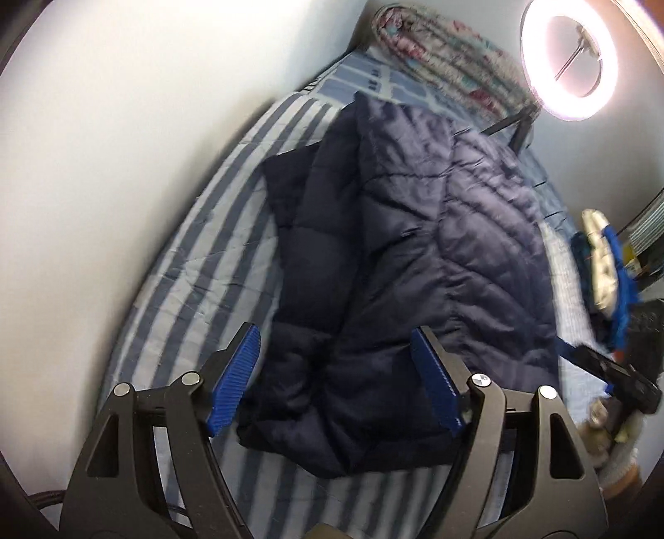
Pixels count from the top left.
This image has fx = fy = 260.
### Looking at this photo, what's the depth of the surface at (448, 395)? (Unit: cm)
6.8 cm.

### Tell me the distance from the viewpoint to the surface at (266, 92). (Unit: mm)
272 mm.

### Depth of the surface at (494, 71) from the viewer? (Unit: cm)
60.1 cm.

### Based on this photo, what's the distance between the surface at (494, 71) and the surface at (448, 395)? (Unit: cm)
107.5 cm.

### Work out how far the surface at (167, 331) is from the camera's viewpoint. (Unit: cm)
13.0 cm.

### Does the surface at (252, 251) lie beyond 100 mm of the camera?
Yes.

